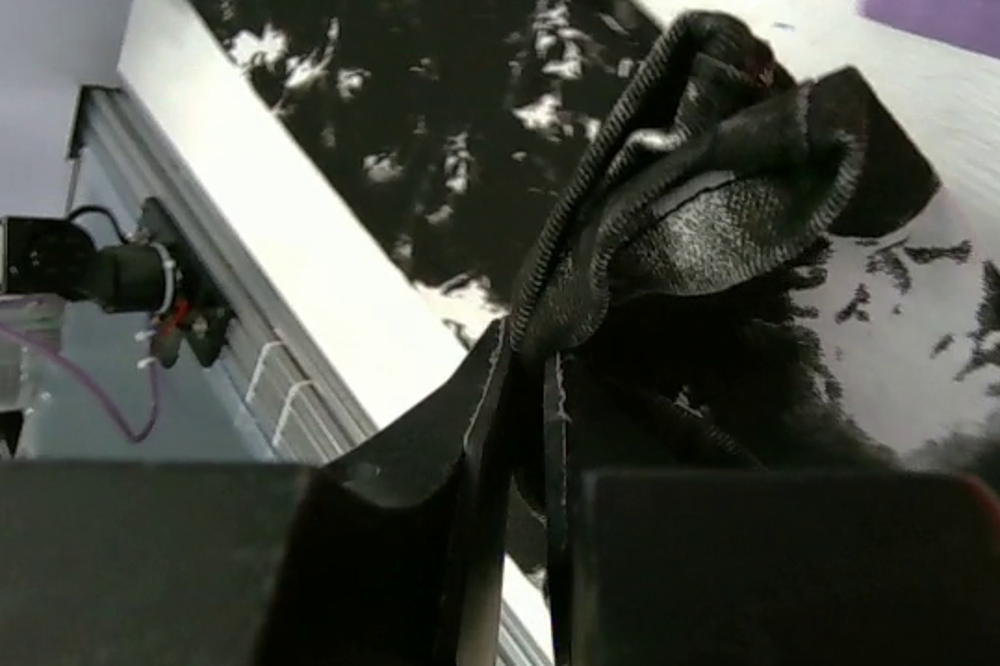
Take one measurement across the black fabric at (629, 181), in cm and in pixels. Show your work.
True span ≈ 6.4 cm
Edge pixels: (517, 349), (736, 22)
Span in pixels = √((736 − 517)² + (349 − 22)²) = 394 px
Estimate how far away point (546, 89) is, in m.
0.38
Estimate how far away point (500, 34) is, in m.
0.40
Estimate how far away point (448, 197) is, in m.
0.43
